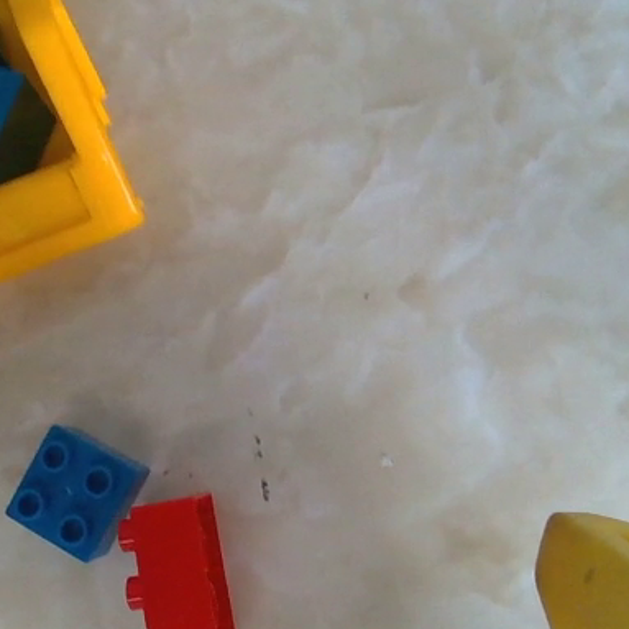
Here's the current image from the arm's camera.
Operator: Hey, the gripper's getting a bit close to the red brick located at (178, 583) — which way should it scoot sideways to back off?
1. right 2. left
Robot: 1.
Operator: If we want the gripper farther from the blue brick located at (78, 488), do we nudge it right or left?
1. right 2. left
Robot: 1.
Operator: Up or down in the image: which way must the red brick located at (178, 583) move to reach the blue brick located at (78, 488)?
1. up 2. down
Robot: 1.
